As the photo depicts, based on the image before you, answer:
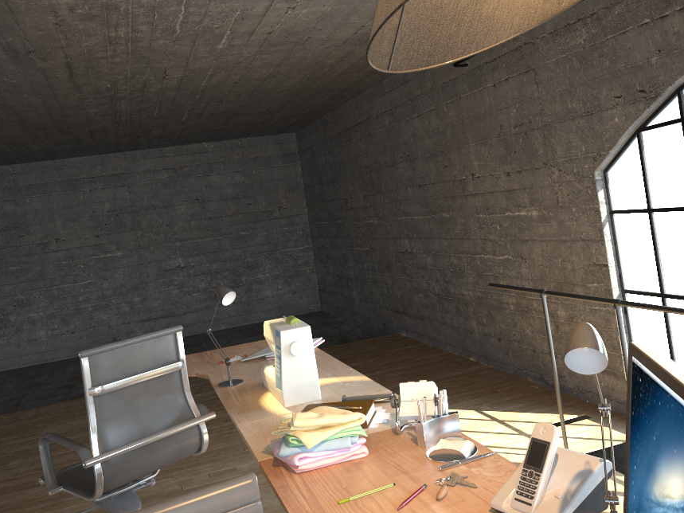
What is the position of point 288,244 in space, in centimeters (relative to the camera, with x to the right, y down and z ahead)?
(-76, -18, 1006)

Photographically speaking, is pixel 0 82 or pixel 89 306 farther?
pixel 89 306

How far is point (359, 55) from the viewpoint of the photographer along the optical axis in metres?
5.29

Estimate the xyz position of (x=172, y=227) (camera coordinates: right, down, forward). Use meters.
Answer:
(-2.32, -0.40, 9.57)

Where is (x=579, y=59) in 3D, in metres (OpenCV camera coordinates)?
(1.32, -1.10, 3.86)

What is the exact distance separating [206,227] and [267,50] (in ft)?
17.4

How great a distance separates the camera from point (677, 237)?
20190mm

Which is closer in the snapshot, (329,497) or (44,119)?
(329,497)

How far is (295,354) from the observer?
248cm

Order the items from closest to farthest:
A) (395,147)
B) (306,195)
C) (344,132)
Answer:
(395,147) < (344,132) < (306,195)

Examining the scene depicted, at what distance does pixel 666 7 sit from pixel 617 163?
83.8ft

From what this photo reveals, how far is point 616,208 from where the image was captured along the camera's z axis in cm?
2657

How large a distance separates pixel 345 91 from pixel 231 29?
3.02m

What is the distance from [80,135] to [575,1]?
7.04 metres

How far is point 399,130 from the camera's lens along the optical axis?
6433 mm

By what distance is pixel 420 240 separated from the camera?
641cm

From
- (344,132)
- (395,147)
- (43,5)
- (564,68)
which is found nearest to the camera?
(43,5)

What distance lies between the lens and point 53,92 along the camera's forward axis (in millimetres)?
5004

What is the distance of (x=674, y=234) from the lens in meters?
20.3

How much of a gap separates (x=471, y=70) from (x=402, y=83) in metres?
1.27

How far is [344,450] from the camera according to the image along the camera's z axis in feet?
6.26

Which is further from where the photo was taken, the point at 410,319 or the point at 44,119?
the point at 410,319

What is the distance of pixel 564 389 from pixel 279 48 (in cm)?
292
